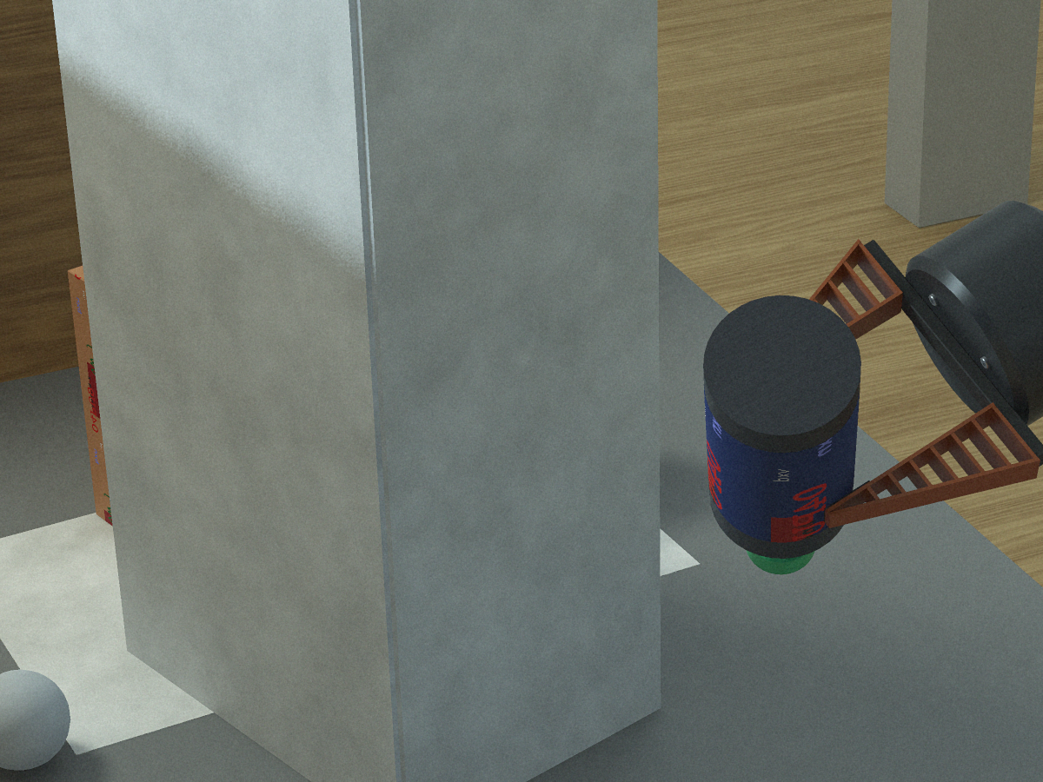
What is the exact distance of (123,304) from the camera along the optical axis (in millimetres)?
1504

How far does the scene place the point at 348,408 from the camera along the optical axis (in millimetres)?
1362

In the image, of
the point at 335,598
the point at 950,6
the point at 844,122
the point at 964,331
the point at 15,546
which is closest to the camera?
the point at 964,331

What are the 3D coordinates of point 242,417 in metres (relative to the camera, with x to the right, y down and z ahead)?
(-0.149, 0.014, 1.445)

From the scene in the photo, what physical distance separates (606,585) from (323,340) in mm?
247

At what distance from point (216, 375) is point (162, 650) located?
233mm

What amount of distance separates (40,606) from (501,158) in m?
0.524

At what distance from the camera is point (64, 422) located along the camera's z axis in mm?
1909

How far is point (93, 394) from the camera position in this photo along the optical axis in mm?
1737

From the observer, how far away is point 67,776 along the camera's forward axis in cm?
153.5

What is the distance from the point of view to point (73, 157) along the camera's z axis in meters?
1.492

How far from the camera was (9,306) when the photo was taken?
2.025 meters

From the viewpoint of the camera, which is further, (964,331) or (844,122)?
(844,122)

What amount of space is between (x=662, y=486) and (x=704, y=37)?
2.948 meters

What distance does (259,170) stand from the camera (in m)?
1.351

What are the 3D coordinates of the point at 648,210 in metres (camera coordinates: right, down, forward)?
(0.067, -0.095, 1.424)

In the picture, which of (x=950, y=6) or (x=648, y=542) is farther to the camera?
(x=950, y=6)
